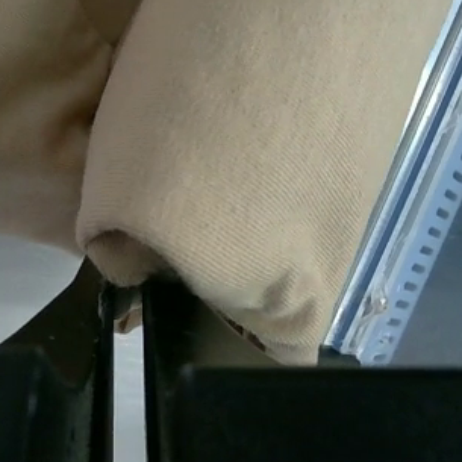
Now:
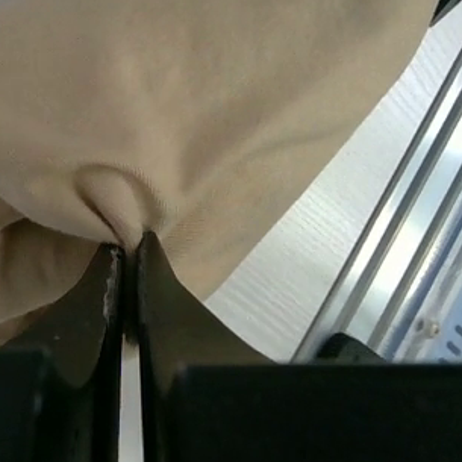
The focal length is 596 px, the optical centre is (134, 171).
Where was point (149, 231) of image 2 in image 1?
moved
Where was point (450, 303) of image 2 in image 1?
[398, 270]
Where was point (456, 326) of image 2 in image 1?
[405, 285]
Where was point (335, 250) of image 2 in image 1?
hidden
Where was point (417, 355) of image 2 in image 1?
[366, 330]
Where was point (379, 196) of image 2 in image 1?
hidden
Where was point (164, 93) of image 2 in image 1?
out of view
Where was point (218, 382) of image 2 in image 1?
on the gripper
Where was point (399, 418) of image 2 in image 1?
on the gripper
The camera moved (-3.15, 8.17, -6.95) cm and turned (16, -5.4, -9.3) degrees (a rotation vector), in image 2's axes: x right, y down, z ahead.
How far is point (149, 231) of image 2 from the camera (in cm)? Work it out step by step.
Match in image 1: it moved, so can't triangulate
Estimated depth ≈ 14.4 cm
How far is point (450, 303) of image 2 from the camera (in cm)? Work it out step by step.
Match in image 1: (398, 270)
Lens distortion: small
Corrected for the turn = (398, 270) rotated by (-16, 5.4, 9.3) degrees = (464, 519)
Disparity in y = 519 − 303 = 216 px
Pixels from centre = 519 − 171 = 348 px
Depth = (focal length × move down − pixels from centre × move ahead) ÷ disparity = (596 × 8.17 − 348 × (-6.95)) ÷ 216 = (4869.32 − (-2418.6)) ÷ 216 = 7287.92 ÷ 216 = 33.7 cm
